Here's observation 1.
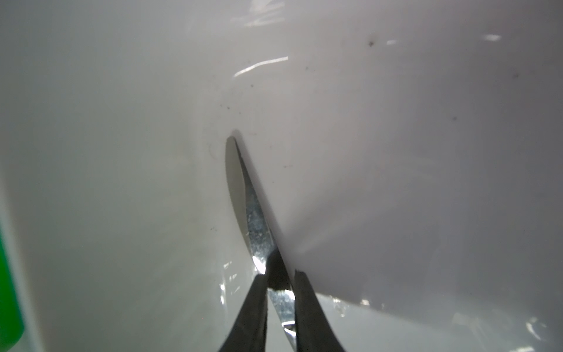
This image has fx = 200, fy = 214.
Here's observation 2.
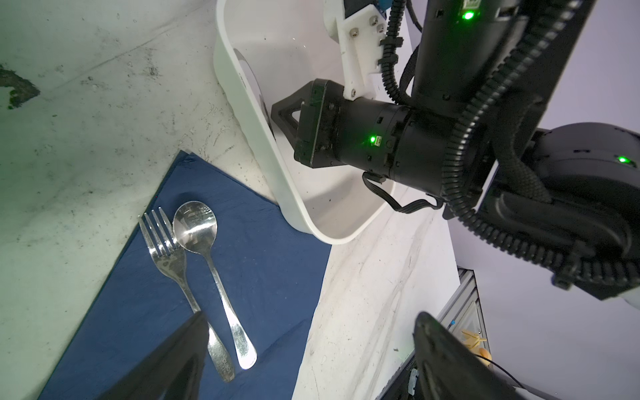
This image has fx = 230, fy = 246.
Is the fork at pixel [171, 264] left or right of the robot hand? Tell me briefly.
Left, I think.
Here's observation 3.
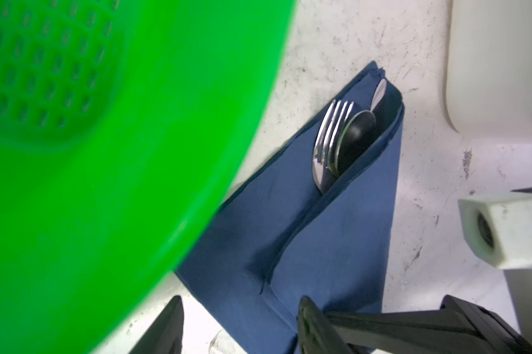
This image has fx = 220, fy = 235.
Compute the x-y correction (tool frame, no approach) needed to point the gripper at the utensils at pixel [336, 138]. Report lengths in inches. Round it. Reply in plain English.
3 inches to the right and 2 inches up in the gripper's frame.
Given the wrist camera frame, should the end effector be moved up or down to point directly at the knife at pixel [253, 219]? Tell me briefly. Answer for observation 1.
In the picture, up.
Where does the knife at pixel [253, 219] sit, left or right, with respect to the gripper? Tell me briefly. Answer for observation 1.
Should be left.
